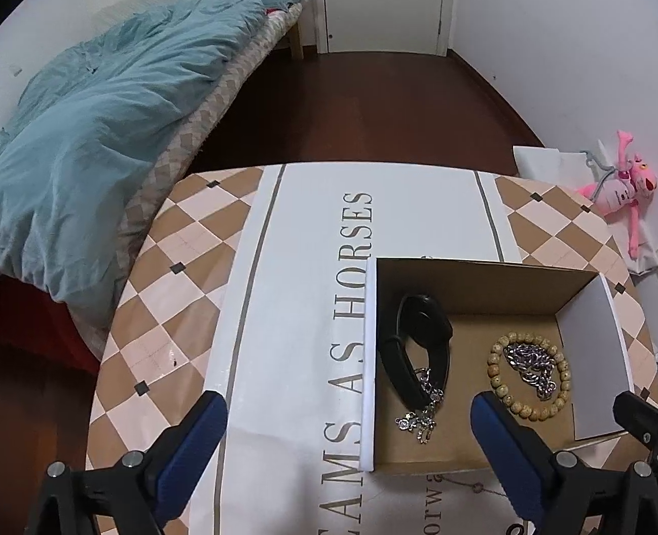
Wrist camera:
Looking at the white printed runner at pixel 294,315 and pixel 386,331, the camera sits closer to pixel 386,331.
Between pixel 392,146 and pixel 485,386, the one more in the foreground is pixel 485,386.
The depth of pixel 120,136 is 30.6 cm.
